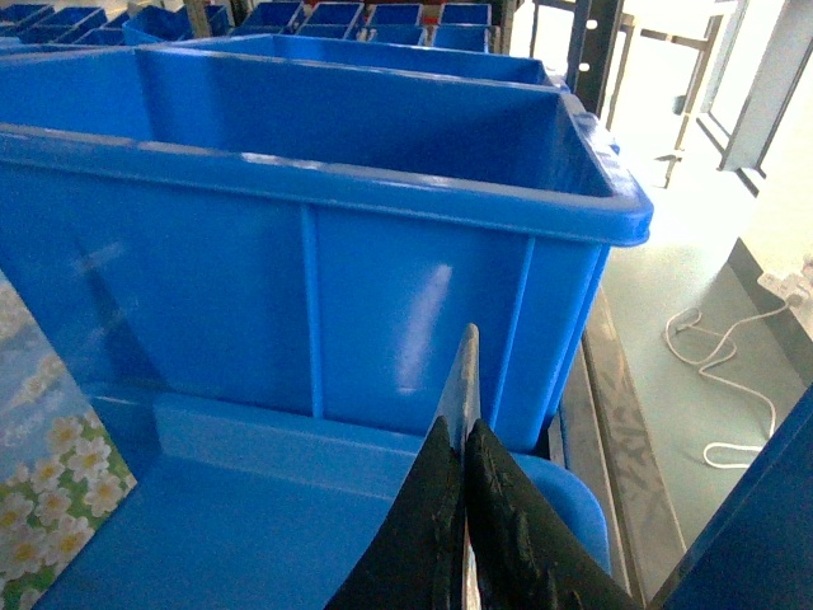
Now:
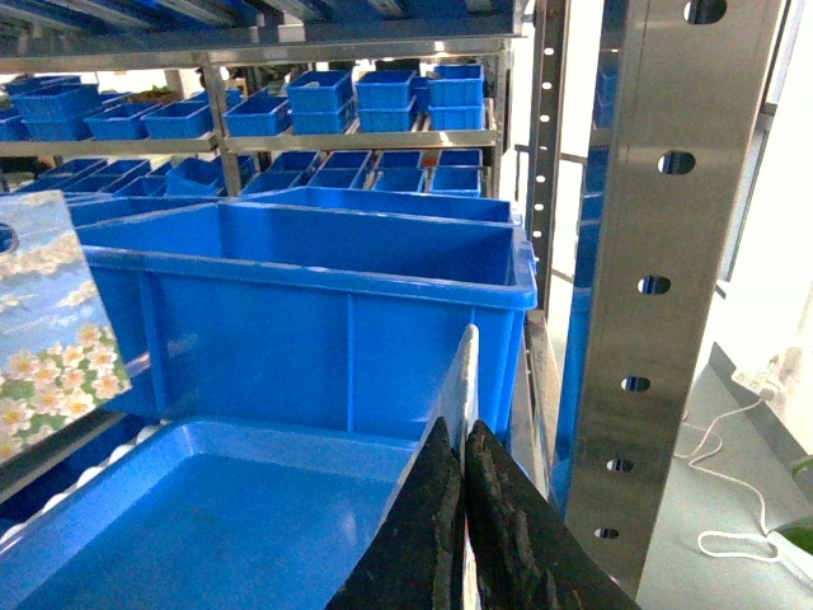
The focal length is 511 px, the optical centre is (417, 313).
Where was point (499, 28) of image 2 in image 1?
out of view
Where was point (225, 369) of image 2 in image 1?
[117, 318]
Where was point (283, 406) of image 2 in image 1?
[216, 374]
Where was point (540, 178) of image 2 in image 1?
[591, 23]
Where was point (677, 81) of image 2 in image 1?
out of view
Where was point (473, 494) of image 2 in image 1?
on the gripper
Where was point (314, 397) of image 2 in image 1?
[261, 365]
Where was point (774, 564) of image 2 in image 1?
hidden
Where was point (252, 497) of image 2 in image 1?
[165, 526]
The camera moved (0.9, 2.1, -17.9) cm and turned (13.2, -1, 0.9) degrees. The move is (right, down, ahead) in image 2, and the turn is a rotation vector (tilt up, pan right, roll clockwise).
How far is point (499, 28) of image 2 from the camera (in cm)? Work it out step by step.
Same point in image 1: out of view, so can't triangulate
Depth ≈ 83.9 cm
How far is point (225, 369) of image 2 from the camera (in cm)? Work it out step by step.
Same point in image 1: (117, 318)
Lens distortion: small
Without the rotation = (117, 318) rotated by (-13.2, 1, -0.9) degrees = (121, 442)
Shift in x = 121 - 225 = -104 px
Pixels from centre = 121 - 417 = -296 px
Depth = (focal length × move right - pixels from centre × move ahead) / shift = (511 × 0.9 - (-296) × (-17.9)) / (-104) = (459.9 - 5298.4) / (-104) = -4838.5 / (-104) = 46.5 cm
